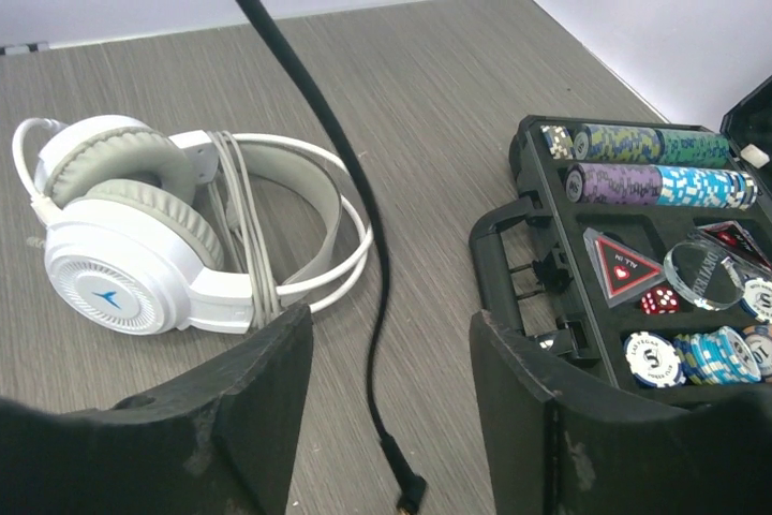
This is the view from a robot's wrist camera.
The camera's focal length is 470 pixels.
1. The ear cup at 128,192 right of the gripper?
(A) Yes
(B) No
B
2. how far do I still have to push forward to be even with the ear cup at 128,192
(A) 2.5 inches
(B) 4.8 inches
B
